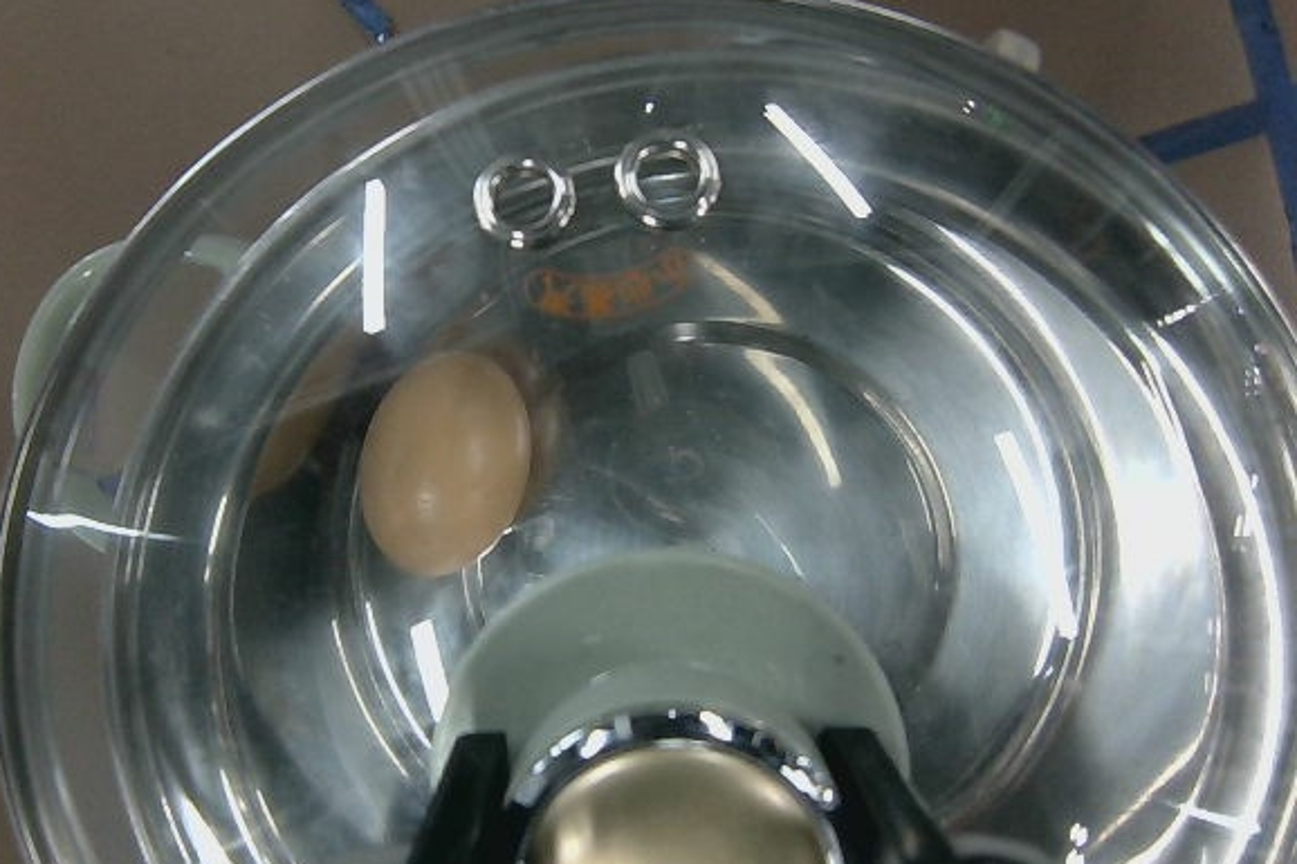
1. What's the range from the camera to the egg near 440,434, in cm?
22.4
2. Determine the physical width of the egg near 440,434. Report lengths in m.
0.037
